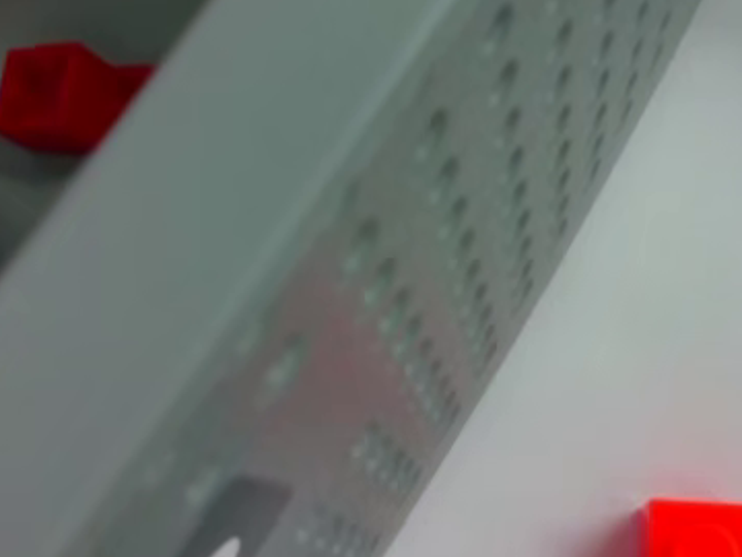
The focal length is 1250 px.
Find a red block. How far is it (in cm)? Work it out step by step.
Pixel: (60, 95)
Edges: (49, 151), (84, 45)
Apparent size = sqrt((84 - 49)^2 + (151 - 45)^2) = 112 px
Actual size: about 2.0 cm
Distance from the camera = focal length * actual size / apparent size = 1250 * 2.0 / 112 = 22.3 cm
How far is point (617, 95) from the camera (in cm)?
17.2
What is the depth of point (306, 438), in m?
0.109
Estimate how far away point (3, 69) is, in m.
0.232
